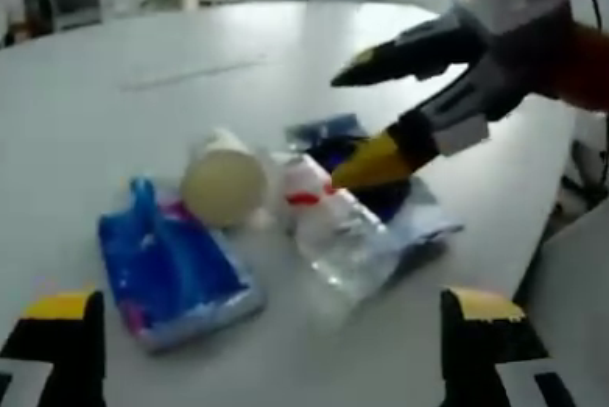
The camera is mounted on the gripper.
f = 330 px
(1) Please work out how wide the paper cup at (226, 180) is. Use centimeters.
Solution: 7.4 cm
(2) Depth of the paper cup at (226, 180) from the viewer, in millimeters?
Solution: 264 mm
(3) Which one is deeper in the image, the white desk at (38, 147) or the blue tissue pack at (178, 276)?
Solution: The white desk
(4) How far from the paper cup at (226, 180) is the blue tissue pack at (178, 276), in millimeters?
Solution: 91 mm
